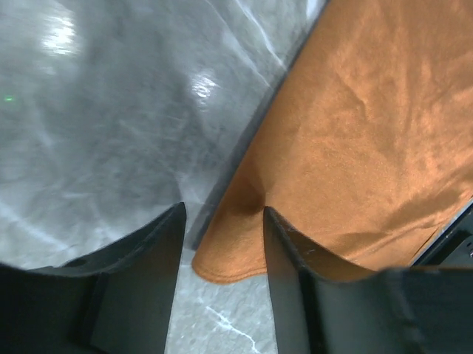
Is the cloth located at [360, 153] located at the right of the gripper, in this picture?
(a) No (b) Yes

b

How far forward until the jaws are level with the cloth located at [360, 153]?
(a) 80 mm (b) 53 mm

b

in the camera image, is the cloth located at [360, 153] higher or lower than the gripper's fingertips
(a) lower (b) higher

b

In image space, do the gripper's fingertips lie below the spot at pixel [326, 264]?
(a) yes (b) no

b

